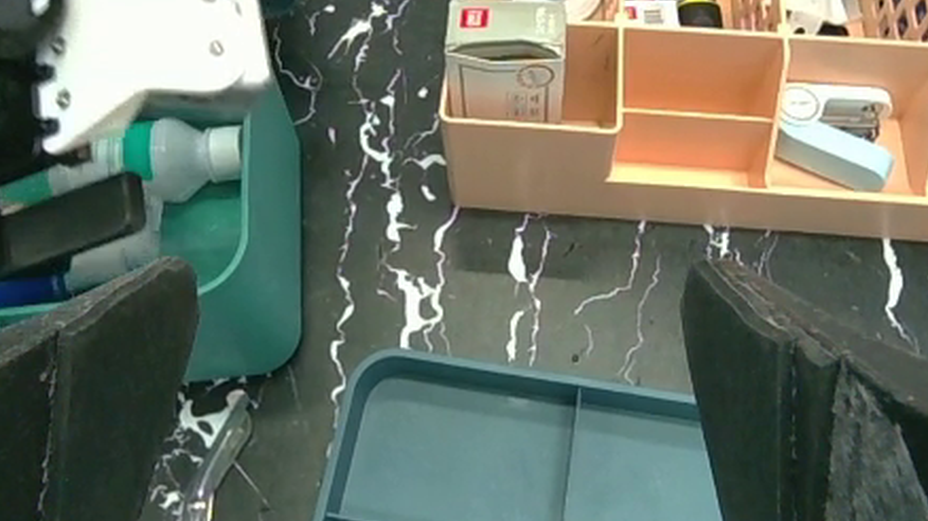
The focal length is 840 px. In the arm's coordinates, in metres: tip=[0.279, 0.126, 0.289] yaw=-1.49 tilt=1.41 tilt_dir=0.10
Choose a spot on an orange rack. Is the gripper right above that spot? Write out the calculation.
Orange rack: pixel (757, 132)
Spot straight below the gripper: (493, 511)
Error right in the picture ≈ 0.138 m
Error up in the picture ≈ 0.169 m
Picture right, in the arm's axes = (cos(yaw), sin(yaw)) = (cos(-1.49), sin(-1.49)) = (0.081, -0.997)
Picture up, in the arm's axes = (-sin(yaw), cos(yaw)) = (0.997, 0.081)
Move = error right × picture right + error up × picture up = 0.138 × (0.081, -0.997) + 0.169 × (0.997, 0.081) = (0.180, -0.124) m
Target = tip + move = (0.279, 0.126) + (0.180, -0.124) = (0.459, 0.002) m
Distance to move = √(0.180² + (-0.124)²) = 0.219 m
Lined up (within 0.02 m)? 0.219 ≥ 0.02, so no
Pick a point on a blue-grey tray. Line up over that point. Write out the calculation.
Blue-grey tray: pixel (524, 511)
Spot straight below the gripper: (493, 511)
Error right in the picture ≈ 0.014 m
Error up in the picture ≈ 0.000 m
Picture right, in the arm's axes = (cos(yaw), sin(yaw)) = (cos(-1.49), sin(-1.49)) = (0.081, -0.997)
Picture up, in the arm's axes = (-sin(yaw), cos(yaw)) = (0.997, 0.081)
Move = error right × picture right + error up × picture up = 0.014 × (0.081, -0.997) + 0.000 × (0.997, 0.081) = (0.001, -0.014) m
Target = tip + move = (0.279, 0.126) + (0.001, -0.014) = (0.280, 0.112) m
Distance to move = √(0.001² + (-0.014)²) = 0.014 m
Already lined up (within 0.02 m)? 0.014 < 0.02, so yes
